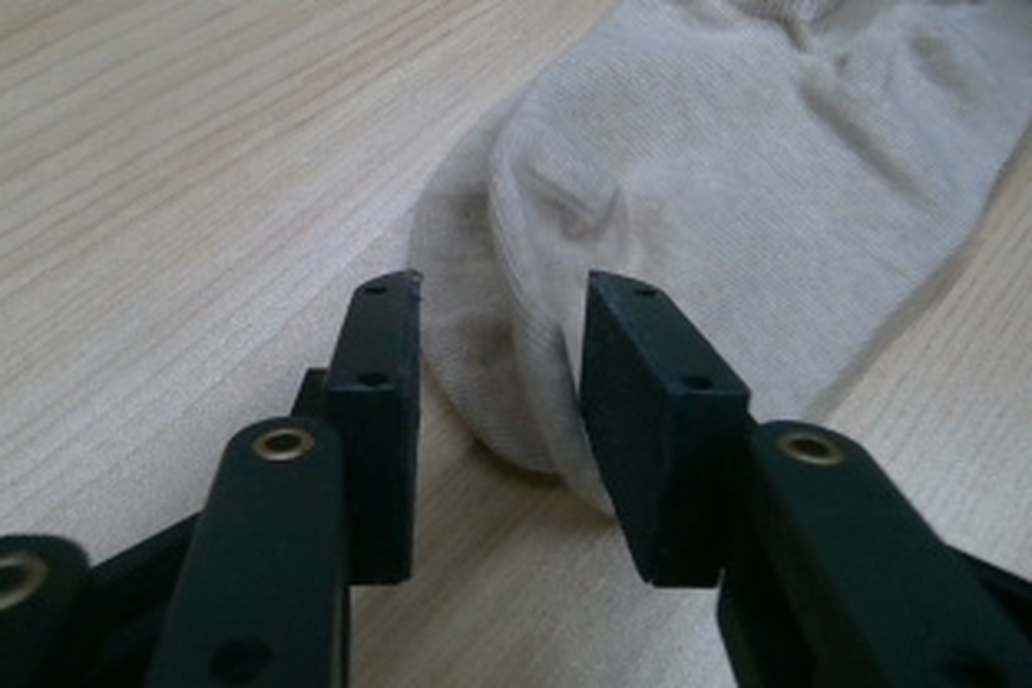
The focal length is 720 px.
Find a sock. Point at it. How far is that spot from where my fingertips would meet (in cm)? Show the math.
Where the fingertips would meet: at (494, 339), depth ~ 11.4 cm
Sock: at (752, 150), depth ~ 15.1 cm
Forward = object depth - fingertip depth = 15.1 - 11.4 = 3.7 cm
Right of the fingertips ~ 5.8 cm
Down from the fingertips ~ -3.7 cm
Distance = sqrt(forward**2 + right**2 + down**2) = sqrt(3.7**2 + 5.8**2 + (-3.7)**2) = 7.8 cm
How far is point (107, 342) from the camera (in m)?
0.13
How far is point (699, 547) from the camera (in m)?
0.08
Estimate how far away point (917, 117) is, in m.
0.16
